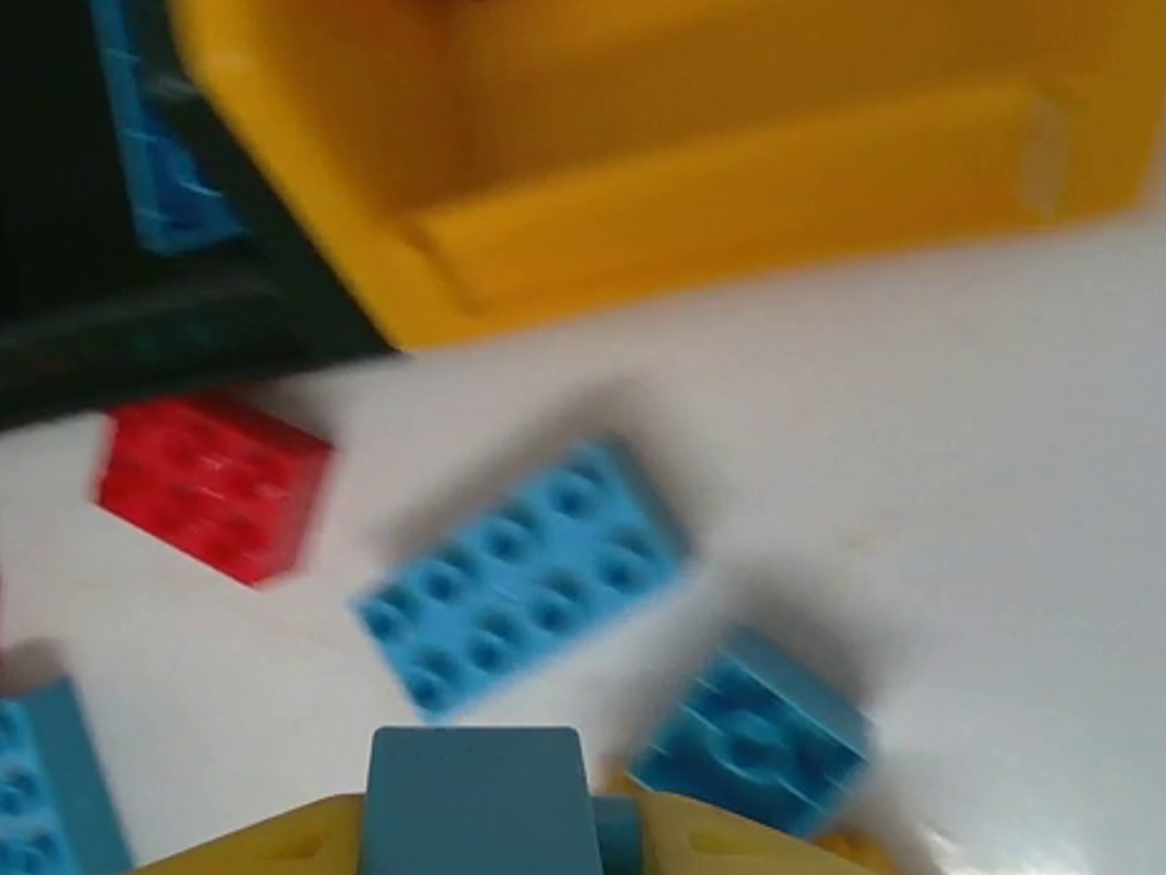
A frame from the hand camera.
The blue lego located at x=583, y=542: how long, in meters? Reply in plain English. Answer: The overall length of the blue lego located at x=583, y=542 works out to 0.065 m.
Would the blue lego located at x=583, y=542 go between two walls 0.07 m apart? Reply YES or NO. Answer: YES
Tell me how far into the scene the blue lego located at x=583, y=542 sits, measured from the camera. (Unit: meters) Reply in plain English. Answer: The blue lego located at x=583, y=542 lies at roughly 0.187 m from the camera.
